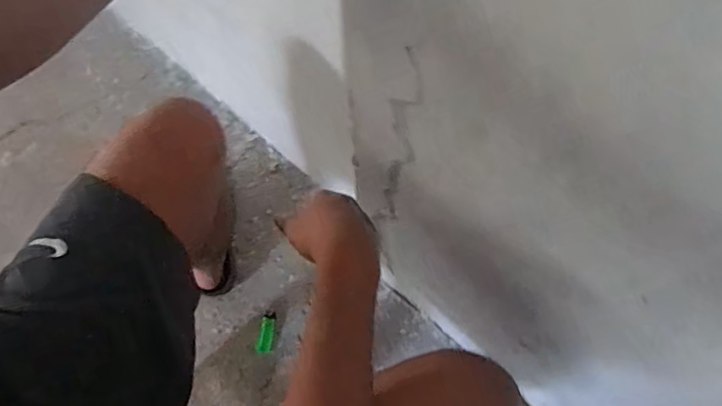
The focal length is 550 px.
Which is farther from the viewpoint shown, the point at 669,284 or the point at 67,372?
the point at 67,372

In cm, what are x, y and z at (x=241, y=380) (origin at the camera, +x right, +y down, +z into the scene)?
(-22.3, 33.1, 102.3)

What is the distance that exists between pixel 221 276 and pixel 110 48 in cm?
60.4

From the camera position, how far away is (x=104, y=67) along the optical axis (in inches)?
48.64

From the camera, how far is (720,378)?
0.438 metres

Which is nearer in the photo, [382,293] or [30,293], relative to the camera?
[30,293]

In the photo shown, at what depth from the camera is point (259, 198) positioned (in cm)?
114.8

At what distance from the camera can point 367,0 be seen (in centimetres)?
39.9

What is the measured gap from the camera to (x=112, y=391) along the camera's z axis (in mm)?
564

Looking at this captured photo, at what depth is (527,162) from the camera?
406 mm

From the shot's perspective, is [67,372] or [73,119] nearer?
[67,372]

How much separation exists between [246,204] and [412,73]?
2.528 feet

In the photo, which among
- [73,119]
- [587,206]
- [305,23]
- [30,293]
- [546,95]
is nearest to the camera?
[546,95]

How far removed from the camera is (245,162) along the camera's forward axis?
3.837ft

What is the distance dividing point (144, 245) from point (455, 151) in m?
0.345

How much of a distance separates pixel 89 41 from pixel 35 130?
237 millimetres

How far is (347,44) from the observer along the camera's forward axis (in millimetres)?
471

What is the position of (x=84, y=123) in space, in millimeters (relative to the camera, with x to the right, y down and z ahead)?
(-620, -178, 1230)

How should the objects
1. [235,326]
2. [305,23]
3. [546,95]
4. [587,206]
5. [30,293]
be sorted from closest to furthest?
[546,95]
[587,206]
[30,293]
[305,23]
[235,326]

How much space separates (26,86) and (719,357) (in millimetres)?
1324

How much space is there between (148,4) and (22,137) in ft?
1.332

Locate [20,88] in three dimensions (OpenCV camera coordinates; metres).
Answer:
(-0.742, -0.250, 1.194)

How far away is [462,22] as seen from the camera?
347mm
